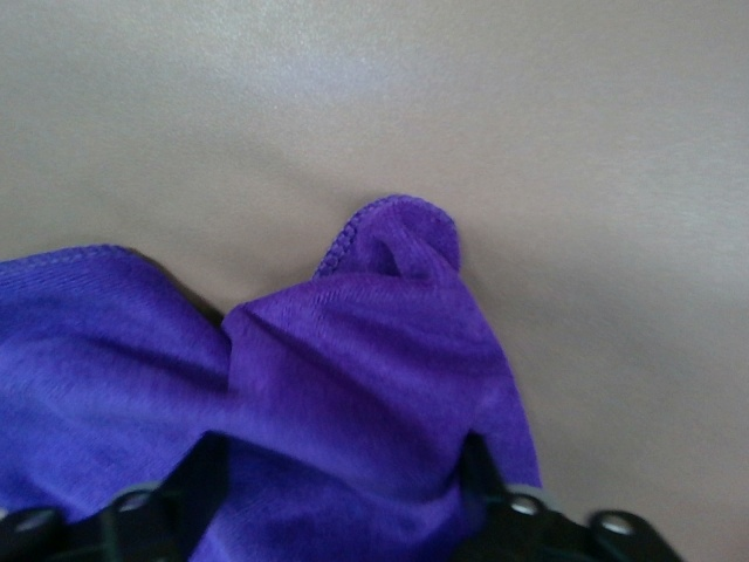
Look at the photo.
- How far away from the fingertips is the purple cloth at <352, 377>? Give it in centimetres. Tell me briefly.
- Measured at the fingertips, my distance to the purple cloth at <352, 377> is 4.2 centimetres.
